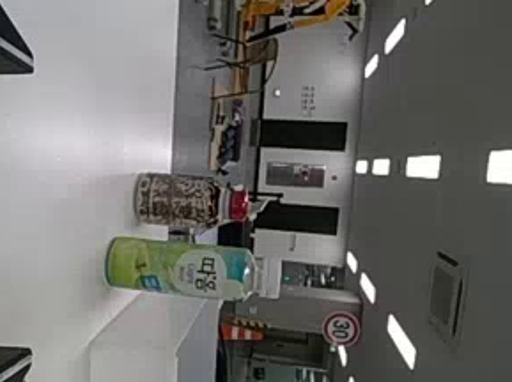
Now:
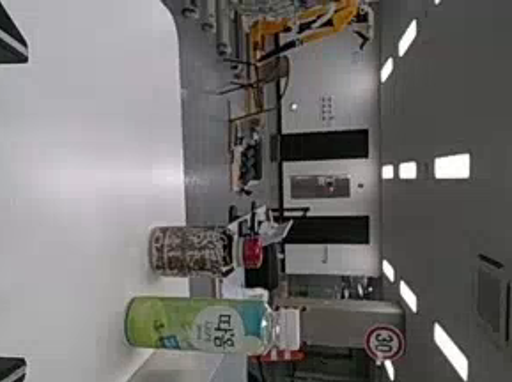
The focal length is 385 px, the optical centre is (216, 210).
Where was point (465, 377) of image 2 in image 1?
[411, 365]
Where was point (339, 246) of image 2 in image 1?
[307, 235]
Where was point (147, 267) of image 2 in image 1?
[131, 215]
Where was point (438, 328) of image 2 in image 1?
[392, 319]
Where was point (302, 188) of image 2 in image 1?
[277, 175]
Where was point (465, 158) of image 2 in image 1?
[436, 159]
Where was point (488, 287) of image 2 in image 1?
[441, 283]
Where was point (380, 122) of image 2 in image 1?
[360, 117]
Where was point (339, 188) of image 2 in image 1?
[313, 178]
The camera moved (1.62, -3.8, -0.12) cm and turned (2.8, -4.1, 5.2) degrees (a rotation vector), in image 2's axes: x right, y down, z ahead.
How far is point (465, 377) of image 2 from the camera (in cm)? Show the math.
Match in image 1: (411, 365)
Lens distortion: small
With the camera's turn undone = (411, 365) rotated by (-2.8, 4.1, -5.2) degrees = (467, 373)
Disparity in y = 373 − 377 = -4 px, too small to triangulate
Depth by eye ≈ 434.7 cm
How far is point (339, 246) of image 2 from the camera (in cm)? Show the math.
Match in image 1: (307, 235)
Lens distortion: small
With the camera's turn undone = (307, 235) rotated by (-2.8, 4.1, -5.2) degrees = (340, 245)
Disparity in x = 340 − 339 = 1 px, too small to triangulate
Depth by eye ≈ 877.2 cm
